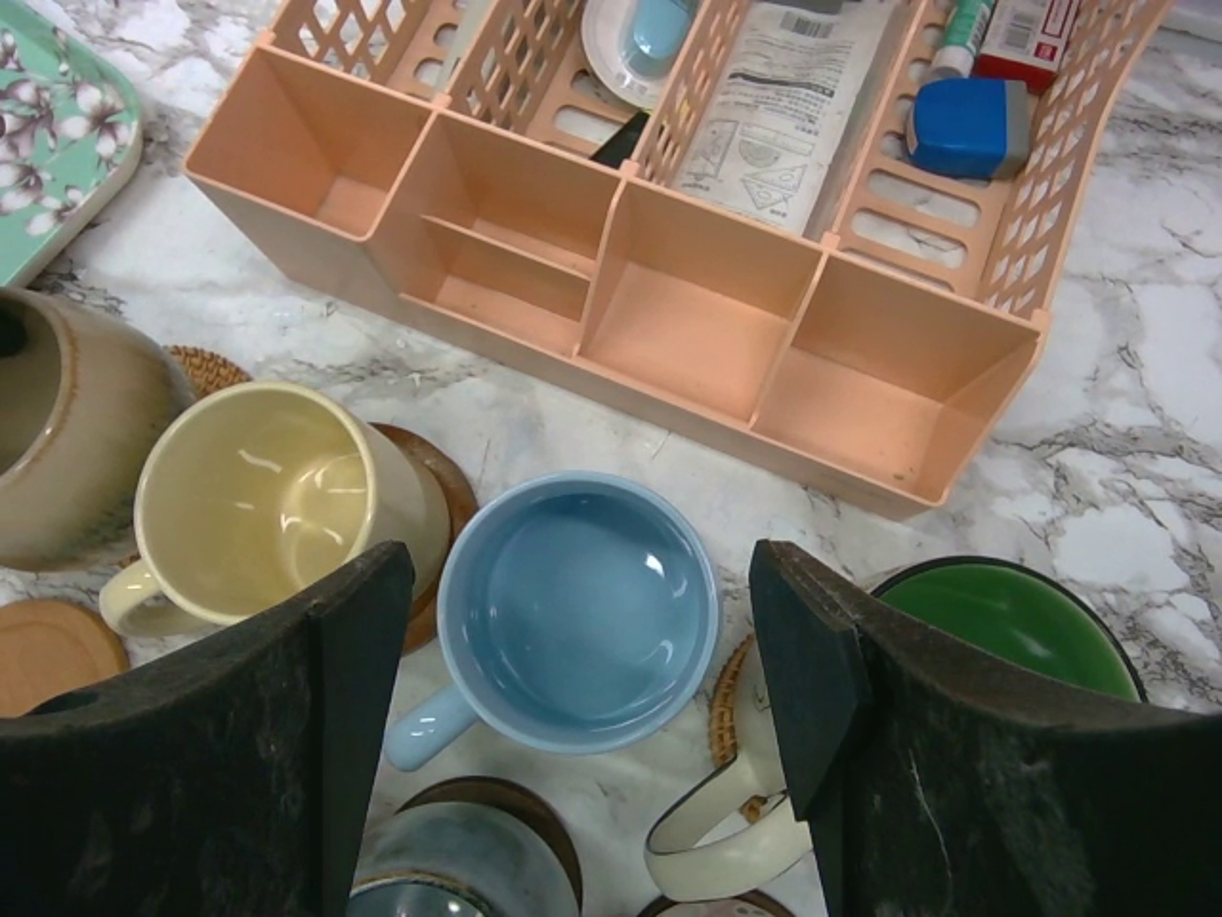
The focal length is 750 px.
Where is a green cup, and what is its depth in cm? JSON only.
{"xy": [1005, 619], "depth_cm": 24.9}
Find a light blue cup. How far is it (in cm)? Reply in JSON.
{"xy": [579, 610], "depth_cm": 31.6}
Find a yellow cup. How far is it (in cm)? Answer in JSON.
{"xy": [258, 499], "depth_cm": 30.3}
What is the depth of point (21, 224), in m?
0.38
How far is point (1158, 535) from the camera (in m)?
0.34
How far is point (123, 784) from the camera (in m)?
0.06
